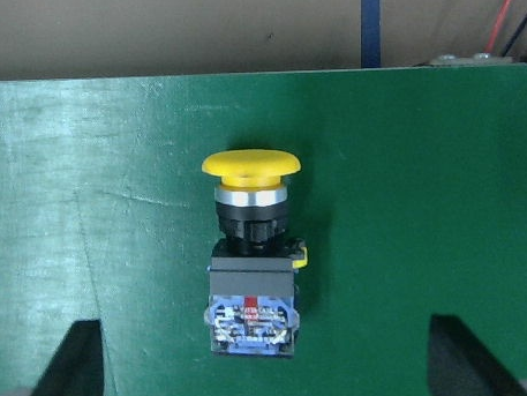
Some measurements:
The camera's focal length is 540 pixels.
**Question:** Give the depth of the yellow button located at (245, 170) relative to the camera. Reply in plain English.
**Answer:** The yellow button located at (245, 170) is at a depth of 210 mm.

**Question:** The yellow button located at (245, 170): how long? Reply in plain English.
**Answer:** In the real world, the longest dimension of the yellow button located at (245, 170) is about 40 mm.

